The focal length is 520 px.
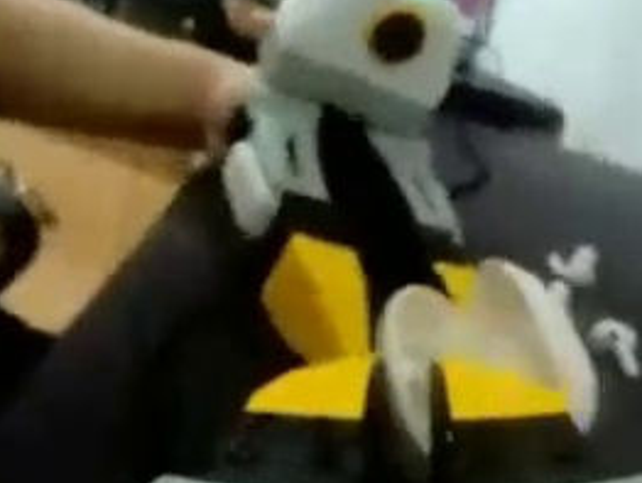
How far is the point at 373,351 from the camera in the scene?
0.139 meters

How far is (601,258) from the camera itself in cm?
31.5

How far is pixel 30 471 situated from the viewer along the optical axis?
0.103 meters

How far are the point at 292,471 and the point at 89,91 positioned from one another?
10.38 inches

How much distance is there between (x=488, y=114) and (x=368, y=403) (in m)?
1.325

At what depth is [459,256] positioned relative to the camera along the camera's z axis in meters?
0.188

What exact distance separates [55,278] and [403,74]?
140.0 centimetres

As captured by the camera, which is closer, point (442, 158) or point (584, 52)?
point (442, 158)

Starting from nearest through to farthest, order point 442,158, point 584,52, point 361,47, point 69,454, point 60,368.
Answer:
point 69,454
point 60,368
point 361,47
point 442,158
point 584,52

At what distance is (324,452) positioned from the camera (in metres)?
0.081

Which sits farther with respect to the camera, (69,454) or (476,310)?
(476,310)

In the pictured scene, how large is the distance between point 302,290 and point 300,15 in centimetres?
11.3

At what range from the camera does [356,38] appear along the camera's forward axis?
19.5 cm

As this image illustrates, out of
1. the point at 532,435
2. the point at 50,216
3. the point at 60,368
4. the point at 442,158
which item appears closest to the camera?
the point at 532,435

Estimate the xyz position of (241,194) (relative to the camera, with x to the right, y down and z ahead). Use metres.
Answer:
(-0.027, -0.015, 0.178)

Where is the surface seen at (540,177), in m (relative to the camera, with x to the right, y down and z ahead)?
(0.217, -0.059, 0.484)

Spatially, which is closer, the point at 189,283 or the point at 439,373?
the point at 439,373

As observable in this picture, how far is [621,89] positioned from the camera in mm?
1031

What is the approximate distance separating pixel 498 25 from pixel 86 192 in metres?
1.866

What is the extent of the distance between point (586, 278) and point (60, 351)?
258 millimetres

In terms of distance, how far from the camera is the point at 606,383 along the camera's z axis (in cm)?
18.4

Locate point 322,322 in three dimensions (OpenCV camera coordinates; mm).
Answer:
(0, 23, 144)

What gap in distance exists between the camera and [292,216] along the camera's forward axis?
0.164 meters
